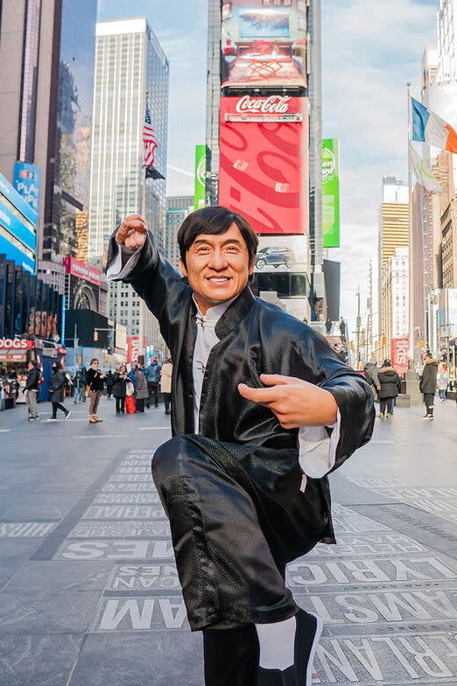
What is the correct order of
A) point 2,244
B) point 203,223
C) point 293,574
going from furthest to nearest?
point 2,244
point 293,574
point 203,223

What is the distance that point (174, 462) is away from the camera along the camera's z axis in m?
1.47

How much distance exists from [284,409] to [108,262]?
1024mm

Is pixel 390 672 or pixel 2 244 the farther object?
pixel 2 244

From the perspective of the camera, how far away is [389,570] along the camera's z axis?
4.03 meters

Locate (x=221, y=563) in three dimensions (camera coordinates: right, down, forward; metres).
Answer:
(-0.01, 0.51, 1.42)

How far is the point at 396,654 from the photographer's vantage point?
9.05 ft

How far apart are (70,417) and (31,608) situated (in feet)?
54.7

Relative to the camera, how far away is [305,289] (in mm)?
51114

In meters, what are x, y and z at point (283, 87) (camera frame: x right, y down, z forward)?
(4.76, -22.18, 53.50)

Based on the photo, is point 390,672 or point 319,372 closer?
point 319,372

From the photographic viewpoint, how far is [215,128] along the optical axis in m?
75.1

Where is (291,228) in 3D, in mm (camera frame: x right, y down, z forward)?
(5355, -9734, 52451)

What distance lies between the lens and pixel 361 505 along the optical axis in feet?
20.7

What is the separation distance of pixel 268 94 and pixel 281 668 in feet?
190

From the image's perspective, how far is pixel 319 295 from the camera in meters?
74.4

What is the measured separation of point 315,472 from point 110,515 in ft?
15.9

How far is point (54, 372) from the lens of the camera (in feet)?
61.2

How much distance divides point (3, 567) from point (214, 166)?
70601 millimetres

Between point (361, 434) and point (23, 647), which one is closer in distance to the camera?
point (361, 434)

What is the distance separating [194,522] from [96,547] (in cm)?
359

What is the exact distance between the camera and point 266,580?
1413 mm

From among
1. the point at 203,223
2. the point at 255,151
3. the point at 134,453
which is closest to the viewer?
the point at 203,223
